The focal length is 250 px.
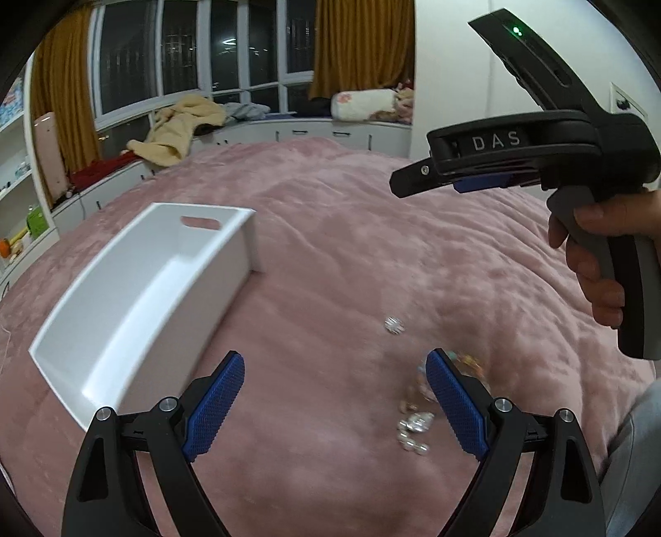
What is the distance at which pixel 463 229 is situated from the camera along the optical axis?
0.44 m

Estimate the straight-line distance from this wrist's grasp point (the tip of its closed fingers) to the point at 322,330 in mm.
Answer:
156

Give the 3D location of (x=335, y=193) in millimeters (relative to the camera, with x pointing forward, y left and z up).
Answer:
(538, -4, 202)

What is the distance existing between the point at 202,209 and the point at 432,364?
324mm

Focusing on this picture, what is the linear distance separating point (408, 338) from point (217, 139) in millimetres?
2061

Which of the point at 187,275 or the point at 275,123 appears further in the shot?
the point at 275,123

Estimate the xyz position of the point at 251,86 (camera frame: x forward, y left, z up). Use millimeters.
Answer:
(2154, 941, 2284)

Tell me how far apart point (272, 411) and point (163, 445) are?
0.603 feet

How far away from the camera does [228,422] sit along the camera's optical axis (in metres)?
0.20

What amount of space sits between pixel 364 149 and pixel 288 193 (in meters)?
1.38

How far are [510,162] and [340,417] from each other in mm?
236

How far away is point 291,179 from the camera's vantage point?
59.3 cm

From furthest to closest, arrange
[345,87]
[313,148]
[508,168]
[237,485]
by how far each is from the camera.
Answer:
[345,87], [313,148], [237,485], [508,168]

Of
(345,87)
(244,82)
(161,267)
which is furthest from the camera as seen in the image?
(244,82)

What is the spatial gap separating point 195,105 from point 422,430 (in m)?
2.43

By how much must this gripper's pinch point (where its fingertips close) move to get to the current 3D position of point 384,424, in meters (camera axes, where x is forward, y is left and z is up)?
(0.083, -0.050, -0.099)

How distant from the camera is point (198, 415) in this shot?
0.219 feet

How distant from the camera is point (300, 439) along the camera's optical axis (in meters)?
0.20

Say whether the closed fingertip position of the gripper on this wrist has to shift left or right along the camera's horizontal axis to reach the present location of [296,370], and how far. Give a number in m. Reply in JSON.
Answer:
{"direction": "left", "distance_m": 0.038}

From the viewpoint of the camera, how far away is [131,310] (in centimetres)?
28.2

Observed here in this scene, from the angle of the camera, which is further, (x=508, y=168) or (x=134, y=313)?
(x=134, y=313)

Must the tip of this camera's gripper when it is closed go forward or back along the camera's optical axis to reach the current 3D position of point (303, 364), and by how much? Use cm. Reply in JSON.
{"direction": "forward", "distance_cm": 12.4}

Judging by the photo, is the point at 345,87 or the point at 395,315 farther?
the point at 345,87

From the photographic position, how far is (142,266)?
0.30 meters

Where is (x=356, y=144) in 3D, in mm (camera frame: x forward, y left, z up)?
(1617, -165, 1007)

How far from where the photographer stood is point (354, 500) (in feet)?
0.53

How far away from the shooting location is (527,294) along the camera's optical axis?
12.07 inches
